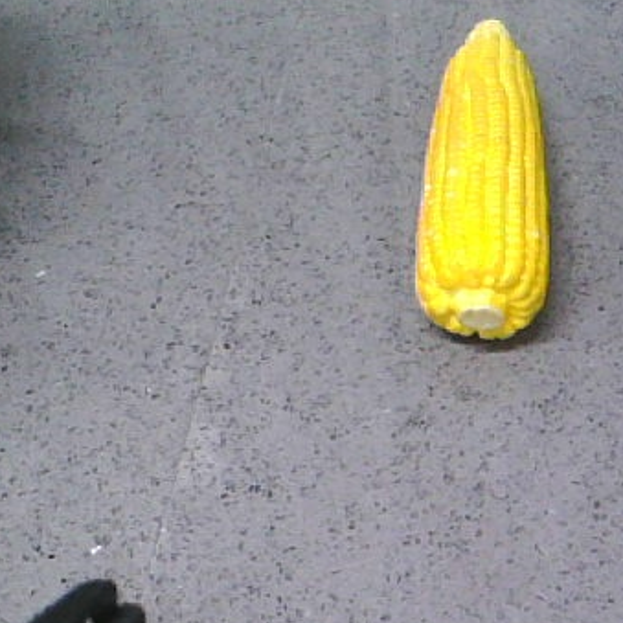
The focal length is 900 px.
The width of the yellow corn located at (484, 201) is 1.9 inches.
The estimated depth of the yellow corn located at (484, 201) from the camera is 13.5 inches.
